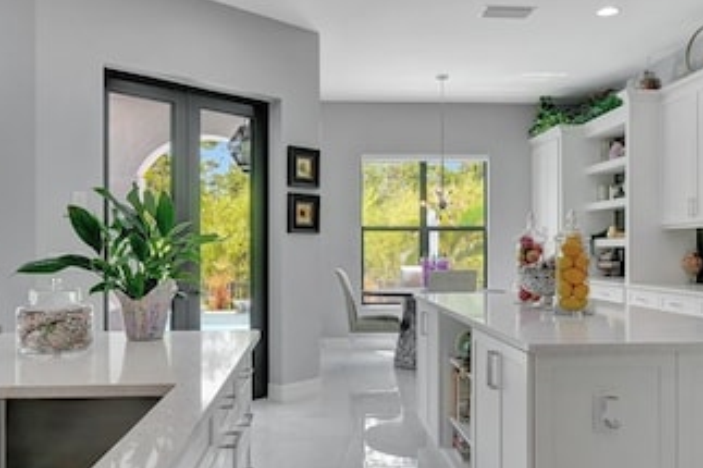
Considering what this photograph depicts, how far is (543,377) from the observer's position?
210 centimetres

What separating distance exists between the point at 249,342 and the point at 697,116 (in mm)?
4460

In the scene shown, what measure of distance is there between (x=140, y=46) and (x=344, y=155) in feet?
12.7

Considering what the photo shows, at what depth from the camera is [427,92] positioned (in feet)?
25.3

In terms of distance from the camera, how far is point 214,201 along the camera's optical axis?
529cm

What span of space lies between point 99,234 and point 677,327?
195 centimetres

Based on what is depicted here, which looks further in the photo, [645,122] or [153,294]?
[645,122]

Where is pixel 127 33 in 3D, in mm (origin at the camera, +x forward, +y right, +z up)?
(4491, -1398, 1246)

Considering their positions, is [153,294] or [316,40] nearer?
[153,294]

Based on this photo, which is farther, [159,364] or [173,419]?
[159,364]

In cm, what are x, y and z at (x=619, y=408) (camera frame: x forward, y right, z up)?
(212, 81, -53)

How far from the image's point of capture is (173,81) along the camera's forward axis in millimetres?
4938

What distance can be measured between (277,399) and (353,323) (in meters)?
1.29

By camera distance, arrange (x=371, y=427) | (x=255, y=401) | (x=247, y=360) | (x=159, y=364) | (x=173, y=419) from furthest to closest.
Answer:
1. (x=255, y=401)
2. (x=371, y=427)
3. (x=247, y=360)
4. (x=159, y=364)
5. (x=173, y=419)

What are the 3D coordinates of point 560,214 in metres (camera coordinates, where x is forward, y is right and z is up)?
(7.12, 2.11, 0.19)

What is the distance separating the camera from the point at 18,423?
151 centimetres

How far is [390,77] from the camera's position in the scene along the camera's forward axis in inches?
278

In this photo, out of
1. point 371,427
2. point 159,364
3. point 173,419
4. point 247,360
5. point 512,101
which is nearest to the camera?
point 173,419

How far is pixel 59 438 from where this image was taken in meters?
1.51

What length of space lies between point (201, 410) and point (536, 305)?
7.24ft

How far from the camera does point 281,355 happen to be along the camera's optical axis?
541 cm

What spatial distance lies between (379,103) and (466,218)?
169 centimetres

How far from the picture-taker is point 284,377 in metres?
5.41
